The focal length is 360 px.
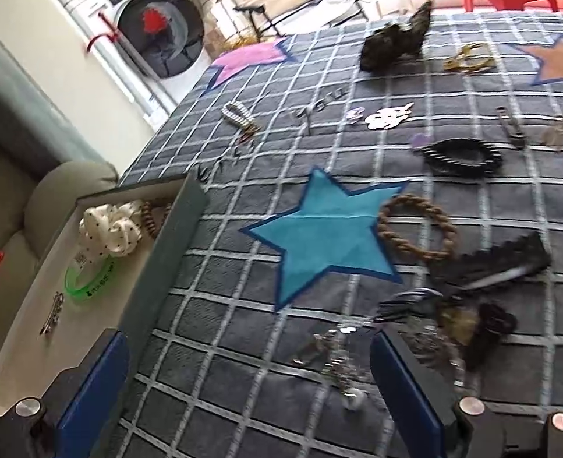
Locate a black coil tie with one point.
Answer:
(461, 156)

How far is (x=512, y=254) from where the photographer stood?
7.36 inches

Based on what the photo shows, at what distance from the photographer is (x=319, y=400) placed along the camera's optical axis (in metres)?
0.189

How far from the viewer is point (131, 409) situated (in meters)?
0.229

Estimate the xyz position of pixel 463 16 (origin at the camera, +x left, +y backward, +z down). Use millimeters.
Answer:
(-266, -397, -301)

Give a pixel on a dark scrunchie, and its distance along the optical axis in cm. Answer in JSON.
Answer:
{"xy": [396, 39], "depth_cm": 34.1}

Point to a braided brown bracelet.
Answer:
(414, 225)

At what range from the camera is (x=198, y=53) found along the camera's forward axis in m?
1.729

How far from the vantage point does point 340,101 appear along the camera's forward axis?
0.366 metres

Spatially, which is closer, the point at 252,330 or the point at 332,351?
the point at 332,351

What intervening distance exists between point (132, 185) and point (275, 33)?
1351mm

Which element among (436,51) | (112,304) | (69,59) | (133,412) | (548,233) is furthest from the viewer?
(69,59)

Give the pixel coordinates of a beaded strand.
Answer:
[240, 118]

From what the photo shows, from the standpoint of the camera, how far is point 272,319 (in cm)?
23.5

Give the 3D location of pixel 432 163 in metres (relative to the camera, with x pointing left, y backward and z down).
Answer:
(-0.117, -0.258, -0.051)

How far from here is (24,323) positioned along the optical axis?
333mm

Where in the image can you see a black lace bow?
[497,263]

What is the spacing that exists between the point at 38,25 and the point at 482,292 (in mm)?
1305

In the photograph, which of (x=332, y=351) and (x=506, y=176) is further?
(x=506, y=176)

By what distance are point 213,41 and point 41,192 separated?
1.621 m

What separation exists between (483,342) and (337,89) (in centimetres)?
31.1

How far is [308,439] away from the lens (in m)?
0.176
